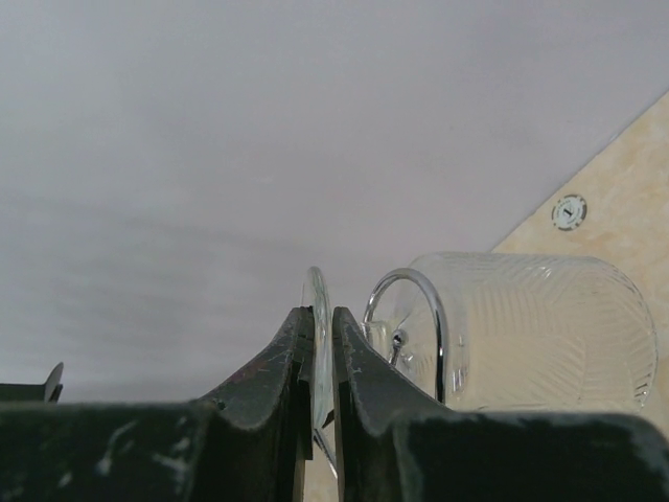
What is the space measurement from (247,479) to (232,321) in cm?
61.3

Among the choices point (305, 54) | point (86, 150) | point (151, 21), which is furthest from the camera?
point (86, 150)

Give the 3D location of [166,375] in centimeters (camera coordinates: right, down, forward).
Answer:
(-26.9, 20.0, 72.0)

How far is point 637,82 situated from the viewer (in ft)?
1.375

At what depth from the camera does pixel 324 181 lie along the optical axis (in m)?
0.465

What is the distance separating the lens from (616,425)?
0.033 m

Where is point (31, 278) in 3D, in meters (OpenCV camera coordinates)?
(-0.346, 0.032, 0.511)

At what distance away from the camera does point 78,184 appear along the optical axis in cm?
42.7

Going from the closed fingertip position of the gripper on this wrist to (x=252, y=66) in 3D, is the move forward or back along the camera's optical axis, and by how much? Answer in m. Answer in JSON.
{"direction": "forward", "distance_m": 0.216}

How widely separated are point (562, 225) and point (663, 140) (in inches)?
4.72

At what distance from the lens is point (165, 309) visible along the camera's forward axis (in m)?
0.592

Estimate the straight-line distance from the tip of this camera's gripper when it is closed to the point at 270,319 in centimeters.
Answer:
50.7

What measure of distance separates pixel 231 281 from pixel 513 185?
0.354 meters

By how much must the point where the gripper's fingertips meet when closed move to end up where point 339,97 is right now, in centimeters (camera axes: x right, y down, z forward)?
(0.8, -15.5, 24.7)

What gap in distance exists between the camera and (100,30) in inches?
12.98

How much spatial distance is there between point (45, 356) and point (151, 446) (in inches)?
28.57

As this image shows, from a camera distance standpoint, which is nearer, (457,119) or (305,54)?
(305,54)

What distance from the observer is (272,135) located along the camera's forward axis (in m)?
0.415

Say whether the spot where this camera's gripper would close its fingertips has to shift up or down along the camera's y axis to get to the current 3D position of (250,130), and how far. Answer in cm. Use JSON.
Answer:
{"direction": "up", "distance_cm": 13.0}

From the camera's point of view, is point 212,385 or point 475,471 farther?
point 212,385

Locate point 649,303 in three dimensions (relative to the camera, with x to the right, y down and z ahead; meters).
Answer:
(0.281, 0.047, 0.398)

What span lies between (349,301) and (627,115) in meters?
0.389

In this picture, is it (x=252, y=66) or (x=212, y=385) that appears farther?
(x=212, y=385)

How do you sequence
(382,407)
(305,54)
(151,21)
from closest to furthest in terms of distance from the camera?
(382,407), (151,21), (305,54)

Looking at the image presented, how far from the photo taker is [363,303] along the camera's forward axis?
640mm

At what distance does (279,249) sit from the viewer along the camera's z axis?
1.760ft

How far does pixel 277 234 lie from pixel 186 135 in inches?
6.18
